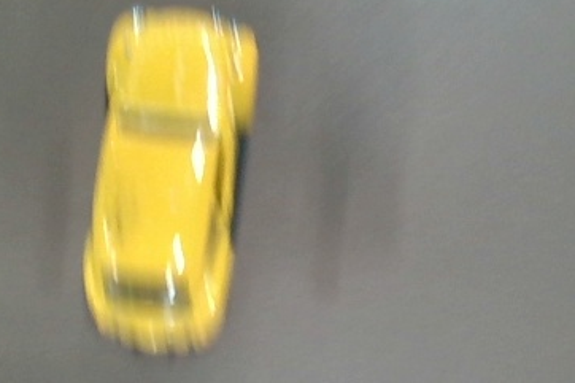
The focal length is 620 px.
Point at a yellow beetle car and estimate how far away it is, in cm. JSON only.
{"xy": [180, 65], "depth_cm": 16.4}
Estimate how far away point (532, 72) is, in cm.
20.6
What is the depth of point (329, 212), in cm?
20.8
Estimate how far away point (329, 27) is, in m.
0.207
